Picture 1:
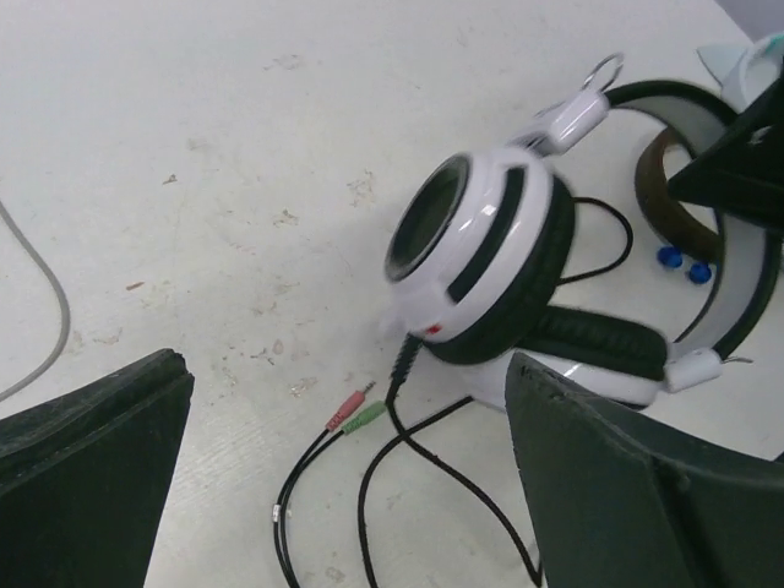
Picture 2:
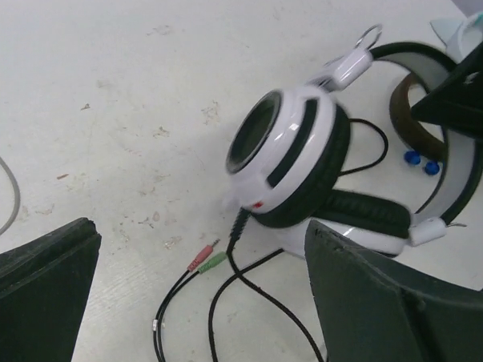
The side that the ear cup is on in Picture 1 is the right.
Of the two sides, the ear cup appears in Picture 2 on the right.
